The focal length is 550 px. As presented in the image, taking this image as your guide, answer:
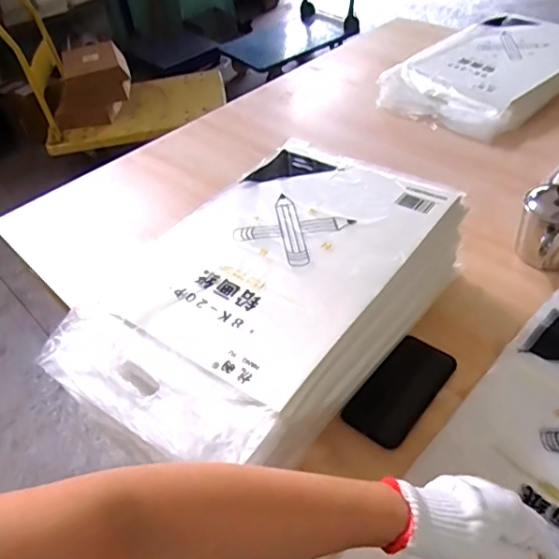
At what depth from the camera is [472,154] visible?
41.68 inches

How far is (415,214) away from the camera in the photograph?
2.240 feet

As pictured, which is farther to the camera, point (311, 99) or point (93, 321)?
point (311, 99)

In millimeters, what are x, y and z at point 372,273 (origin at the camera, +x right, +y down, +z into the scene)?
(102, -6, 608)

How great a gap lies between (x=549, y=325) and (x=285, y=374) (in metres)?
0.405

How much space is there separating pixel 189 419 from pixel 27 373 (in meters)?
1.571

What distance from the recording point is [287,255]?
2.102 ft

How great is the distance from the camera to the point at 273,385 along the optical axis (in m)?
0.517

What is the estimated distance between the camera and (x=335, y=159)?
2.602ft

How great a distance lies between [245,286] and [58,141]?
2357 millimetres

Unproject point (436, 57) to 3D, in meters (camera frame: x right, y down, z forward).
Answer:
(0.356, -0.503, 1.242)

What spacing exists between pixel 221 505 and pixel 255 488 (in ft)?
0.082

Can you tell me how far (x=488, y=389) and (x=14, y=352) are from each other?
1752 millimetres

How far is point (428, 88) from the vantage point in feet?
3.824

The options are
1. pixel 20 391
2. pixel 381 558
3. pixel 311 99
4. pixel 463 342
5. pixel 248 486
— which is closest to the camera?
pixel 248 486

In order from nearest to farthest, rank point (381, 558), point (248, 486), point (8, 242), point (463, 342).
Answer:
point (248, 486), point (381, 558), point (463, 342), point (8, 242)

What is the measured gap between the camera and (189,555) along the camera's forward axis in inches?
14.16

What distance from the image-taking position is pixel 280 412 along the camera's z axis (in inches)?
19.65

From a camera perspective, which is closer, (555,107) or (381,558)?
(381,558)

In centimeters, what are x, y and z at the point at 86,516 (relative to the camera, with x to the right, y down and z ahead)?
(-11.7, 14.4, 33.8)

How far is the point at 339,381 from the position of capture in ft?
1.956

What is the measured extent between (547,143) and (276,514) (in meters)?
0.928
